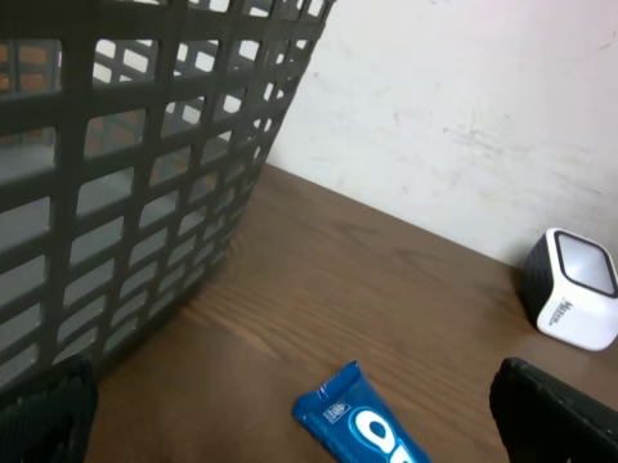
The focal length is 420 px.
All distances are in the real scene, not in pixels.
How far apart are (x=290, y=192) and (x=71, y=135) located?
0.460 metres

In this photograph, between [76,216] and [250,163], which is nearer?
[76,216]

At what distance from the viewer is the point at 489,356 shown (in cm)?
42.0

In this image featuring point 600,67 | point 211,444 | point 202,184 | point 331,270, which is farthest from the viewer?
point 600,67

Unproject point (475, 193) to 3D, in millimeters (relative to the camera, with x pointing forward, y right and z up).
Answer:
(582, 228, 52)

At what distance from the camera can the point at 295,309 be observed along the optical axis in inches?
14.86

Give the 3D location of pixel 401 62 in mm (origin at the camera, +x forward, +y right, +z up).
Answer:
(532, 116, 214)

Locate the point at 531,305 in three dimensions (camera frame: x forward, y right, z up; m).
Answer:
(0.506, 0.264, -0.088)

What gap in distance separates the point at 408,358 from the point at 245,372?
0.155 m

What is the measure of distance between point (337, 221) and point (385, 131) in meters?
0.143

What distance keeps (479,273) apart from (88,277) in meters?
0.504

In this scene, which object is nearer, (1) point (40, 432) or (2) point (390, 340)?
(1) point (40, 432)

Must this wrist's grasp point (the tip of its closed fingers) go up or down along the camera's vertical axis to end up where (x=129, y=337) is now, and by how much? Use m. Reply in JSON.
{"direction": "down", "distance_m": 0.030}

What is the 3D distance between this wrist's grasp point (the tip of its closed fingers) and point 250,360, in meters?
0.228

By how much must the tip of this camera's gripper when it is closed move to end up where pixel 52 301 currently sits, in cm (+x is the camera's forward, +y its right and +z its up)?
(5.2, -8.9, 0.8)

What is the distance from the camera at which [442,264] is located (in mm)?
546

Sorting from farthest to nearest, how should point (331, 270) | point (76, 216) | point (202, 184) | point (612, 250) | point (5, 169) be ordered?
1. point (612, 250)
2. point (331, 270)
3. point (5, 169)
4. point (202, 184)
5. point (76, 216)

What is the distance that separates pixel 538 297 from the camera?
492mm

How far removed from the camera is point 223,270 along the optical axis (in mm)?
387

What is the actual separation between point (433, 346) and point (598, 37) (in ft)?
1.276

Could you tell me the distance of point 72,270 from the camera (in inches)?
5.92

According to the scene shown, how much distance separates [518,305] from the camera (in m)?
0.523

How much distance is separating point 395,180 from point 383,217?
0.184 feet

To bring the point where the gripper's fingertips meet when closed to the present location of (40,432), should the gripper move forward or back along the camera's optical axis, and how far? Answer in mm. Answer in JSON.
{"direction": "back", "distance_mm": 17}

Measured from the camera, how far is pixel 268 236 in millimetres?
462

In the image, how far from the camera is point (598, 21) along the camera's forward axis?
467 millimetres

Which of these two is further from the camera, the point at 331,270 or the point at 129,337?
the point at 331,270
